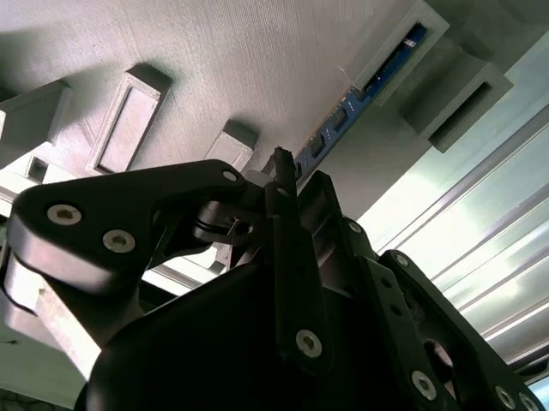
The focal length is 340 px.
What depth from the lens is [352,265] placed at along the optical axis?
104 mm

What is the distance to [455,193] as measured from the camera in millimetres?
188

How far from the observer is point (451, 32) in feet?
0.458

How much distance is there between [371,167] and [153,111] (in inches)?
4.28

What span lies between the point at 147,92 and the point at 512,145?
7.06 inches

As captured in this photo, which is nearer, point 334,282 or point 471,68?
point 334,282

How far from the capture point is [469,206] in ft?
0.631

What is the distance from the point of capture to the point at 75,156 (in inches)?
6.95

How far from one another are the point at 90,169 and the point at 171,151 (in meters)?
0.040

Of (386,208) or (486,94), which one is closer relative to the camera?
(486,94)

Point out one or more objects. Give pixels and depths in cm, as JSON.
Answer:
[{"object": "thin blue-green ram strip", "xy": [334, 122], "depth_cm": 14.6}]

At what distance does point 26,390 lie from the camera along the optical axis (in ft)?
5.715

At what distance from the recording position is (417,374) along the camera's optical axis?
0.069 m

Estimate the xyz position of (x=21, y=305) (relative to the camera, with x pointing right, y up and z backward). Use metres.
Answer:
(-0.057, -0.023, -0.076)

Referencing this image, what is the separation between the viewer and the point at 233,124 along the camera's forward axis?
0.536 ft

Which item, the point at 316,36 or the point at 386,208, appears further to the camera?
the point at 386,208

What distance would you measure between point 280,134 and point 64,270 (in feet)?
0.387

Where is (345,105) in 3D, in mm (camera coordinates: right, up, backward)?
(31, 42, -146)
